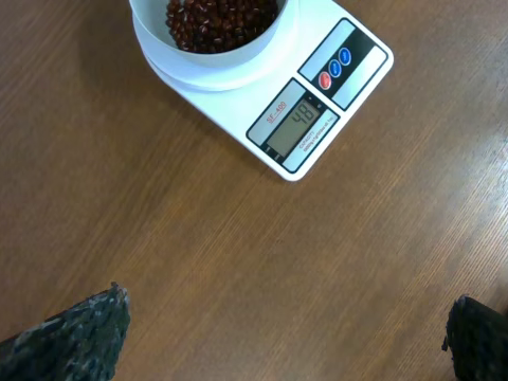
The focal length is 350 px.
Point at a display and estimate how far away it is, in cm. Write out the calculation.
Position in the image: (304, 115)
Edge pixels: (275, 150), (311, 105)
Span in pixels = sqrt((311 - 275)^2 + (150 - 105)^2) = 58 px
Real span ≈ 5.1 cm
Depth = focal length * real span / span in pixels = 350 * 5.1 / 58 = 30.8 cm
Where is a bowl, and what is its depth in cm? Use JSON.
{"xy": [152, 17], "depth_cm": 26.4}
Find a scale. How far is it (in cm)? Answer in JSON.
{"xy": [285, 98], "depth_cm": 30.3}
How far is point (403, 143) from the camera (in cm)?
32.1
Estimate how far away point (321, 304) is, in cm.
30.6
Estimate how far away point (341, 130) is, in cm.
32.2
